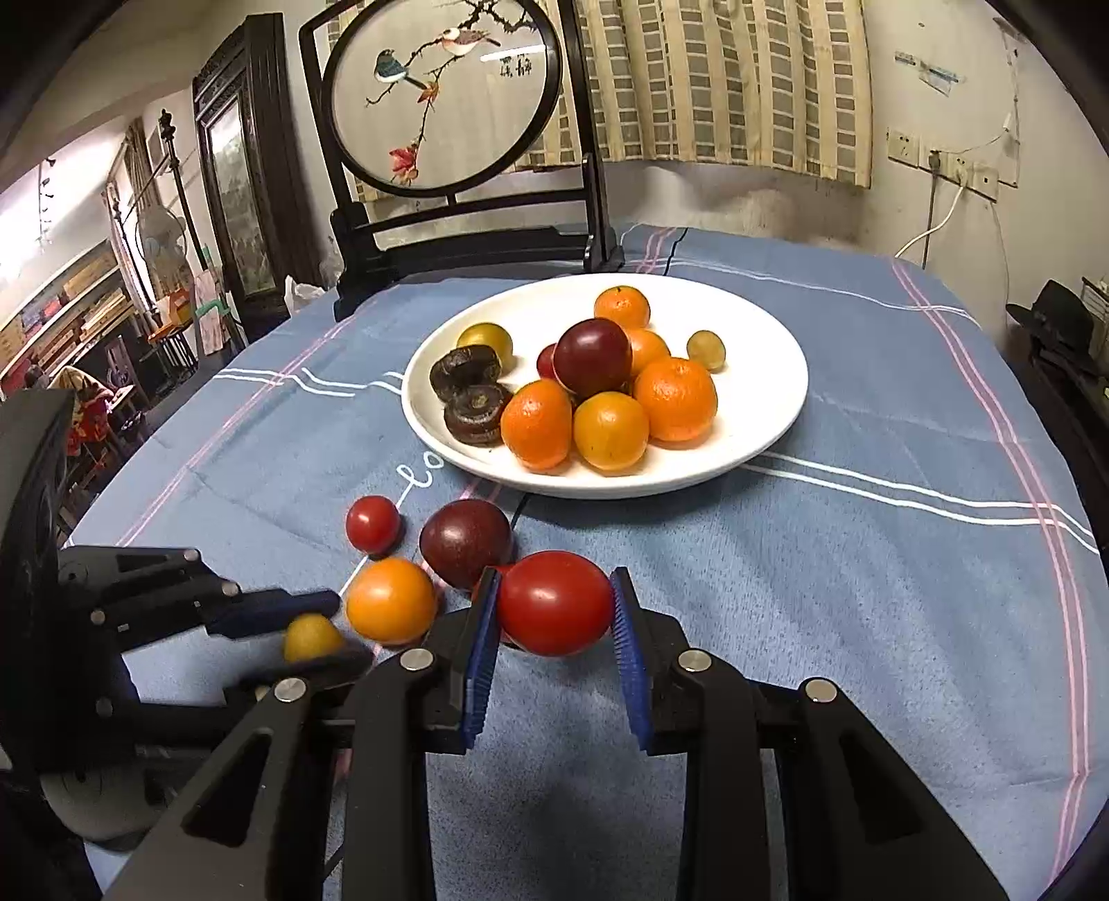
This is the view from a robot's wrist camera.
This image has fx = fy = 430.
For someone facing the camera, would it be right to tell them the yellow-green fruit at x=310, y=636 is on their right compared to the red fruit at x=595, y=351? Yes.
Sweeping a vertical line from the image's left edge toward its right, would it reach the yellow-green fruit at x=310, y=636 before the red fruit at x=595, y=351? Yes.
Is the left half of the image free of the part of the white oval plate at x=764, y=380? Yes.
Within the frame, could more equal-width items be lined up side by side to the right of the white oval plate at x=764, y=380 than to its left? No.
